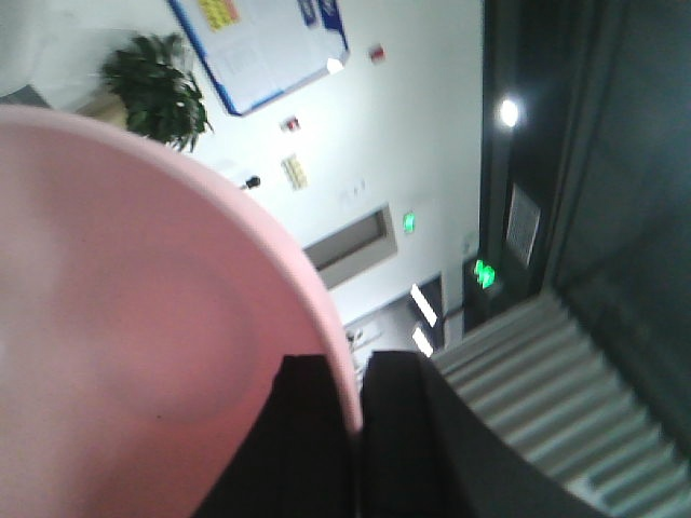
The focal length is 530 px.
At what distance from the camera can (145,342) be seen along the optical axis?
0.164 m

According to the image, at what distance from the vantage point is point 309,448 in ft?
0.288

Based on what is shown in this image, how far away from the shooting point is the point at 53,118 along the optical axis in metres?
0.100

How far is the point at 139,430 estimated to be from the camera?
167 mm

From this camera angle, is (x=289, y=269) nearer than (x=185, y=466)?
Yes

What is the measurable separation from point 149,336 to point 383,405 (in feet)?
0.304

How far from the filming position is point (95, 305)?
160 mm

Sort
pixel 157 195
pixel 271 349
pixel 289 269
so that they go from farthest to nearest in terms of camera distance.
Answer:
pixel 271 349 > pixel 157 195 > pixel 289 269

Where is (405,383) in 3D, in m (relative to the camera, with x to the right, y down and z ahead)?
(0.012, 0.027, 0.105)

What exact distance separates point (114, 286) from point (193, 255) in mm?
30

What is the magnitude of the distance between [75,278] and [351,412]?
98mm

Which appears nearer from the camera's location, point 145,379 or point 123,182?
point 123,182

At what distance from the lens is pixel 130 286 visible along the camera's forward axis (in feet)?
0.512

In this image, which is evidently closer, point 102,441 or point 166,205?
point 166,205

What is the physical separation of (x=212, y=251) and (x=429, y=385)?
69 mm

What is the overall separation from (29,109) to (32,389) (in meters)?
0.093

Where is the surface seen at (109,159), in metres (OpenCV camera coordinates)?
(-0.050, -0.019, 0.114)

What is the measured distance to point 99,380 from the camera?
0.543ft

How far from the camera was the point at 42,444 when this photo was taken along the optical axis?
15.6 cm

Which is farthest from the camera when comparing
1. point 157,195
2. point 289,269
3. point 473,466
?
point 157,195

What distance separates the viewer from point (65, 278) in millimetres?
153

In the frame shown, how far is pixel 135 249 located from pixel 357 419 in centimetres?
8.3

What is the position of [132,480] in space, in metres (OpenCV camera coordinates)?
(-0.063, 0.071, 0.162)
